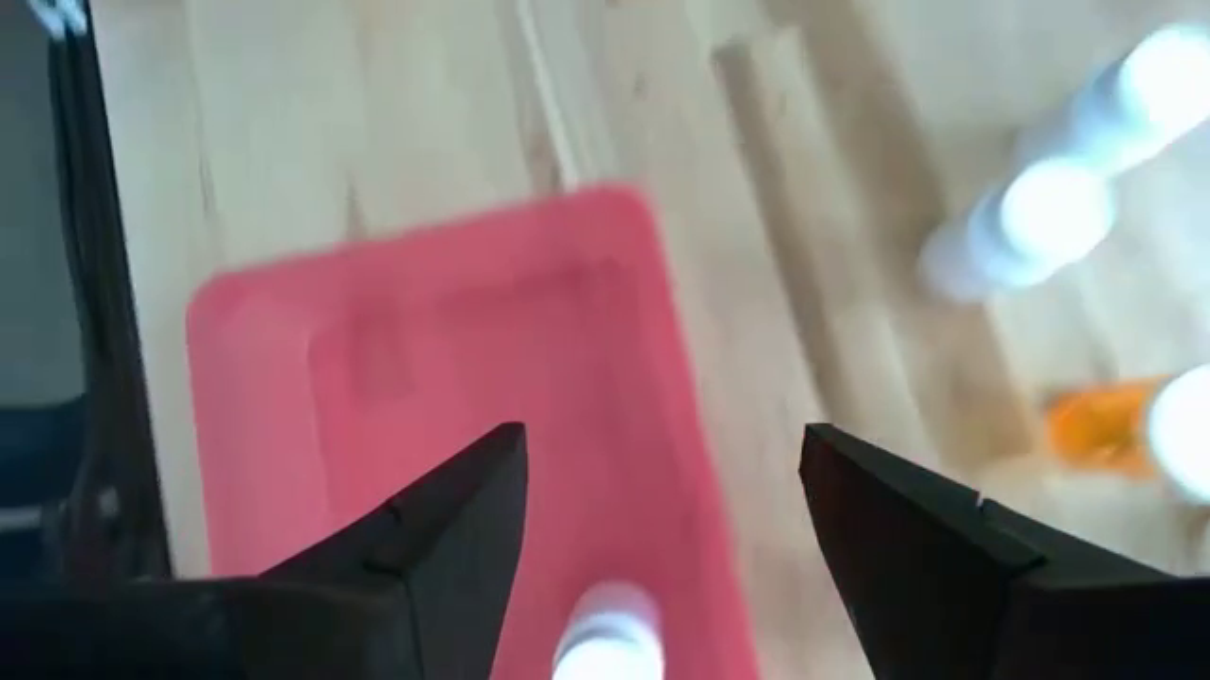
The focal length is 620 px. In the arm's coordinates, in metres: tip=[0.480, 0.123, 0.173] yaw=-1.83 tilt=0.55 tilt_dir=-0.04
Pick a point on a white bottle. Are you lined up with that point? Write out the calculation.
White bottle: at (1140, 104)
Where the gripper would land: (689, 446)
Error right in the image ~ 0.167 m
Error up in the image ~ 0.123 m
Image right, in the arm's axes = (cos(yaw), sin(yaw)) = (cos(-1.83), sin(-1.83)) = (-0.256, -0.967)
Image up, in the arm's axes = (-sin(yaw), cos(yaw)) = (0.967, -0.256)
Move = error right * image right + error up * image up = 0.167 * (-0.256, -0.967) + 0.123 * (0.967, -0.256) = (0.076, -0.193) m
Goal = tip + move = (0.480, 0.123) + (0.076, -0.193) = (0.556, -0.070) m
Distance to move = sqrt(0.076**2 + (-0.193)**2) = 0.207 m
Lined up (within 0.02 m)? 0.207 >= 0.02, so no
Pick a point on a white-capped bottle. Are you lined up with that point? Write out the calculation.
White-capped bottle: at (611, 648)
Where the gripper would land: (689, 446)
Error right in the image ~ -0.025 m
Error up in the image ~ -0.068 m
Image right, in the arm's axes = (cos(yaw), sin(yaw)) = (cos(-1.83), sin(-1.83)) = (-0.256, -0.967)
Image up, in the arm's axes = (-sin(yaw), cos(yaw)) = (0.967, -0.256)
Move = error right * image right + error up * image up = -0.025 * (-0.256, -0.967) + (-0.068) * (0.967, -0.256) = (-0.059, 0.042) m
Goal = tip + move = (0.480, 0.123) + (-0.059, 0.042) = (0.421, 0.165) m
Distance to move = sqrt((-0.059)**2 + 0.042**2) = 0.072 m
Lined up (within 0.02 m)? 0.072 >= 0.02, so no
